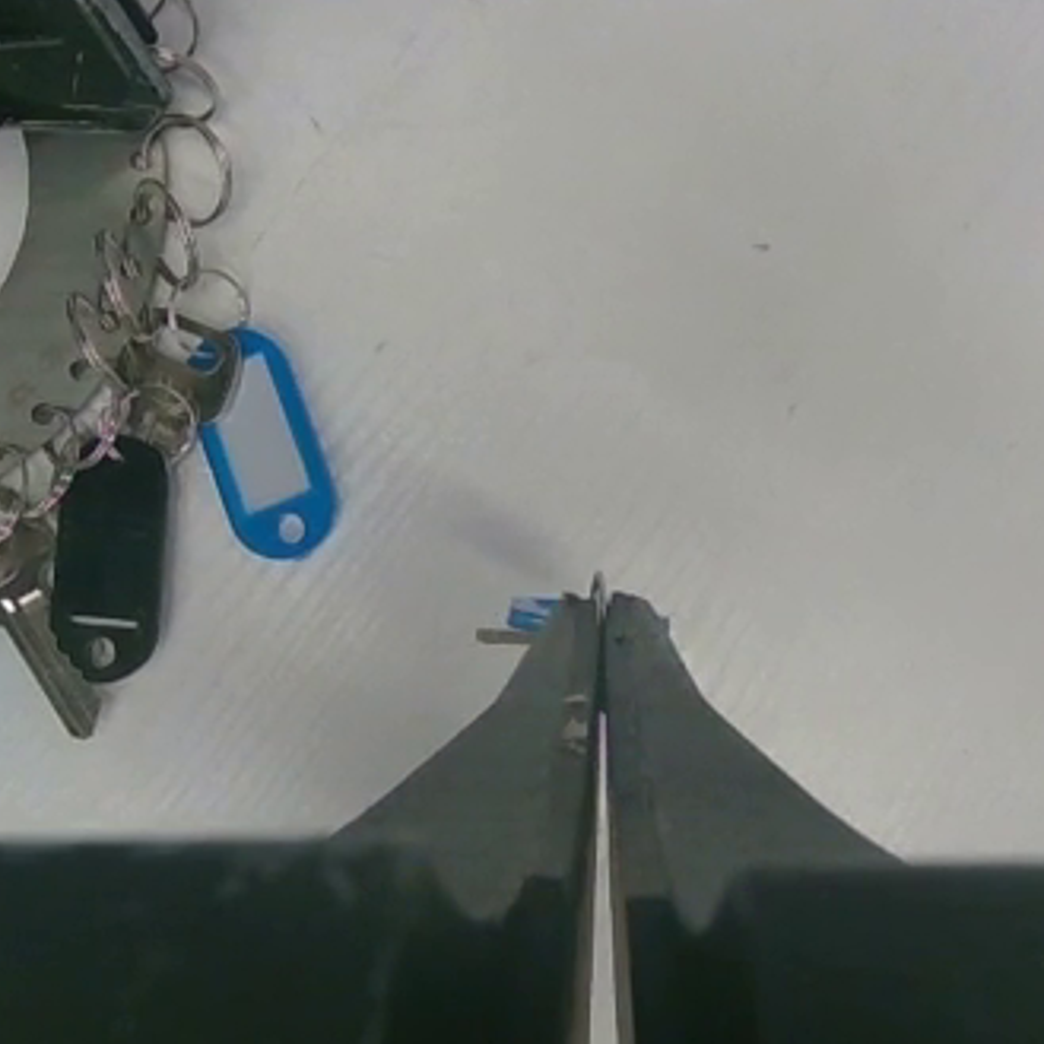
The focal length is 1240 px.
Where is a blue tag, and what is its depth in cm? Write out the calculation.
Location: (268, 458)
Endpoints: (238, 378), (301, 557)
Size in pixels = √((301 - 238)² + (557 - 378)²) = 190 px
Real size ≈ 3.9 cm
Distance from the camera = focal length × real size / size in pixels = 1240 × 3.9 / 190 = 25.5 cm
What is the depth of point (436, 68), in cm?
26.6
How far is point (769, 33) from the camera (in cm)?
27.7
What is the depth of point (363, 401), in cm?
25.9
